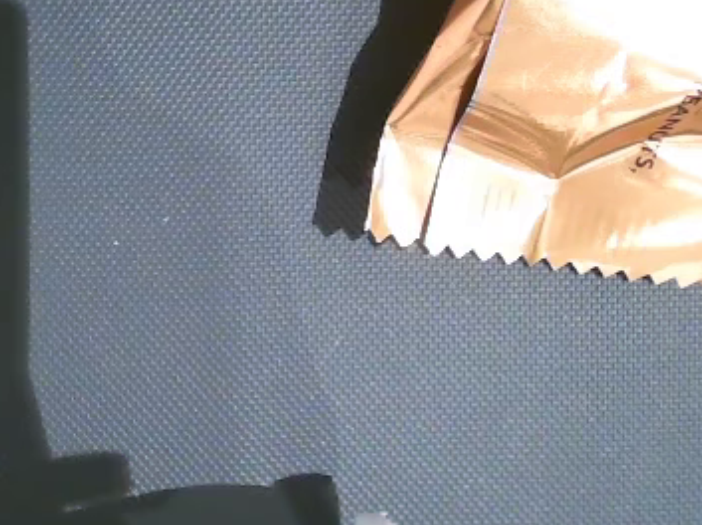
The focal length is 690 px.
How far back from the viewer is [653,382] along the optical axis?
12.0 cm

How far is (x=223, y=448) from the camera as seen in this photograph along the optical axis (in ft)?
0.350

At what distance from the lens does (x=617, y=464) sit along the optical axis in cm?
12.0

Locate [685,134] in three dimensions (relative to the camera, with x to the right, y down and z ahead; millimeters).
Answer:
(45, -17, 106)

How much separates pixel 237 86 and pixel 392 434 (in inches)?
2.36

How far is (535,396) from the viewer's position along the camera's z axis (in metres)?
0.117

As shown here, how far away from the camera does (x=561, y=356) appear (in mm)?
117

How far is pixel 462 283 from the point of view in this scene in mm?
113

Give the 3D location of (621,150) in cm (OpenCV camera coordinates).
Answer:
(3.7, -1.5, 10.5)

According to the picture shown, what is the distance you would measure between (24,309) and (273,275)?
39 mm

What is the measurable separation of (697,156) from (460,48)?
3.7cm

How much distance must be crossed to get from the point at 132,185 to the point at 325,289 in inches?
1.33

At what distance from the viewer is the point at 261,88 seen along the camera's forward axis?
105 millimetres

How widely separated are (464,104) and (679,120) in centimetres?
3.0

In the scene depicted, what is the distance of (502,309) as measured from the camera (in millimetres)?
115

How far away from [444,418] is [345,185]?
0.041m

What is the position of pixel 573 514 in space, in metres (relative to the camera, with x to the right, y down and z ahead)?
(0.036, 0.042, 0.119)

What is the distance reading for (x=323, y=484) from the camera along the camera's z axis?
11.1 cm
